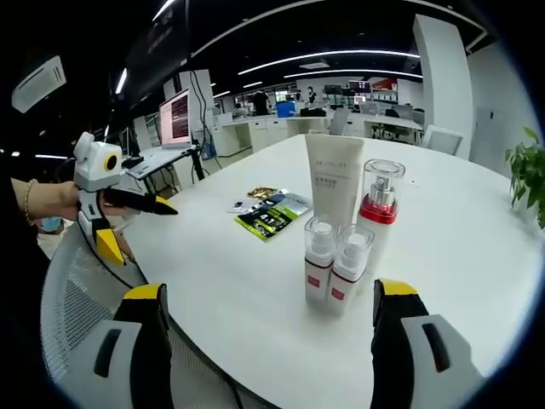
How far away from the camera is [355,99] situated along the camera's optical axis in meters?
3.99

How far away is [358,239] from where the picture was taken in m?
0.13

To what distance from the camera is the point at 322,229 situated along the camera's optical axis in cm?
15.1

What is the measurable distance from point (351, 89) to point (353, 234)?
5.56 metres

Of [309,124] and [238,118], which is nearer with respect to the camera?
[309,124]

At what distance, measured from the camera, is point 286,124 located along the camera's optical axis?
2530mm

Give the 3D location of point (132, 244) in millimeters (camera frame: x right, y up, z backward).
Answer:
(-369, -104, -372)

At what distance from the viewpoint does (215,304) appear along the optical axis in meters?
0.22

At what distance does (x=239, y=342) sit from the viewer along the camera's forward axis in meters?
0.17

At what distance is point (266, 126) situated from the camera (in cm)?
275.6

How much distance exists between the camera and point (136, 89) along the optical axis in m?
0.56

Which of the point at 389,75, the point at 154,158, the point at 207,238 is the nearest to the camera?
the point at 207,238

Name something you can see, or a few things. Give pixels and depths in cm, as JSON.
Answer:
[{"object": "tall white tube", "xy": [335, 183], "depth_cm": 17.2}]

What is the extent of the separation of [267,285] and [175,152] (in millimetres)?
650

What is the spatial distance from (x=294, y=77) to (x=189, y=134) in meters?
5.87

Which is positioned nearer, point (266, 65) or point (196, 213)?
point (196, 213)

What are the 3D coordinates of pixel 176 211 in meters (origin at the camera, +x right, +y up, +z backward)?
(-0.169, -0.012, -0.296)

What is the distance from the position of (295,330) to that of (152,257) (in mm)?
324
